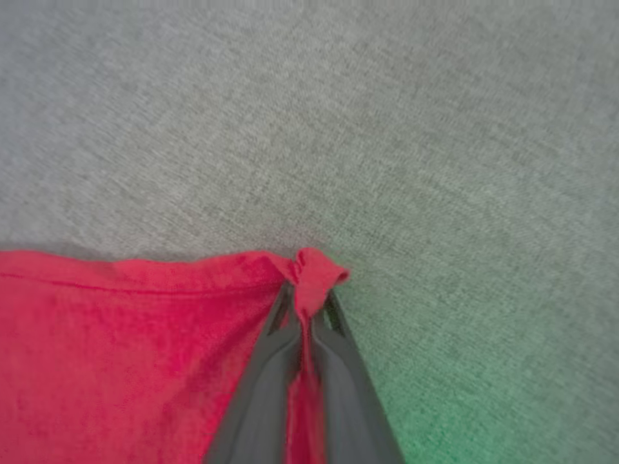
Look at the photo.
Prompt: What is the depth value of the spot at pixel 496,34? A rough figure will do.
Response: About 5 in

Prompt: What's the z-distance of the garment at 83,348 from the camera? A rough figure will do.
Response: About 4 in

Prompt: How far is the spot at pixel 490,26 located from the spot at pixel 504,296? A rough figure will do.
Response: About 4 in

